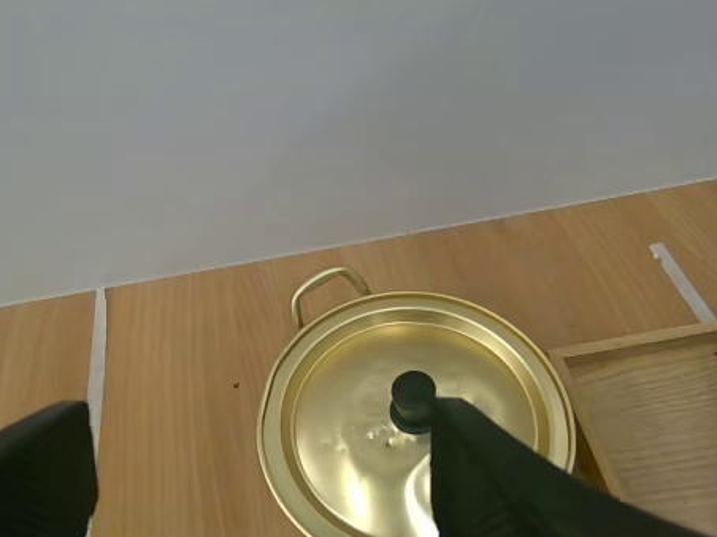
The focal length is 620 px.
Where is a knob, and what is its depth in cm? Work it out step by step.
Pixel: (411, 398)
Edges: (409, 432), (416, 371)
Span in the image = √((416 − 409)² + (432 − 371)²) = 61 px
Real span ≈ 3.4 cm
Distance = focal length × real span ÷ span in the image = 620 × 3.4 ÷ 61 = 34.6 cm
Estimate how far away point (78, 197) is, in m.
0.45
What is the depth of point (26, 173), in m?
0.42
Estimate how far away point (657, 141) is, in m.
0.49
